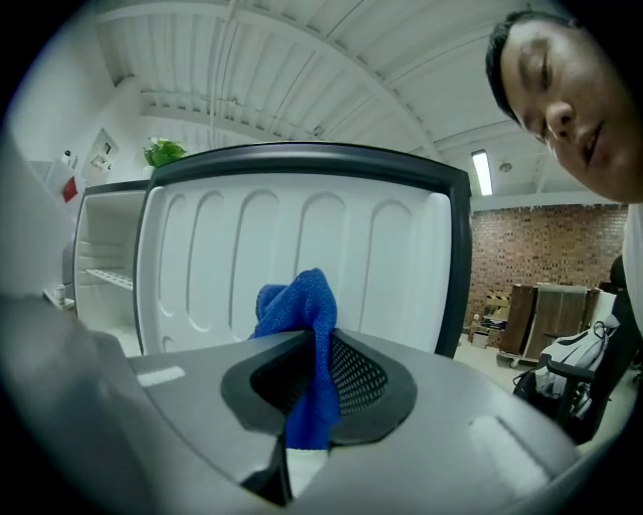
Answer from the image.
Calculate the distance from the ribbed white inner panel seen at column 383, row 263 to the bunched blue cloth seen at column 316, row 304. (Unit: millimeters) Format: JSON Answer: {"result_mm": 63}
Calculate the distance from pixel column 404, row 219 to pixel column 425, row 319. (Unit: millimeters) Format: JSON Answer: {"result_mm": 85}
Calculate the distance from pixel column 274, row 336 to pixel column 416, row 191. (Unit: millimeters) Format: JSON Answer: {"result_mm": 161}
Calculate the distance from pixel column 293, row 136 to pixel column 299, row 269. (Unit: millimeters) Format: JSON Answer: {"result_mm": 2574}
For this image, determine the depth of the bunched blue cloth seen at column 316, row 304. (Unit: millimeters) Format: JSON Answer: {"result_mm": 102}
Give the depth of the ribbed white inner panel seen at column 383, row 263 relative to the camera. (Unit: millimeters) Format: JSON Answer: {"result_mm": 120}
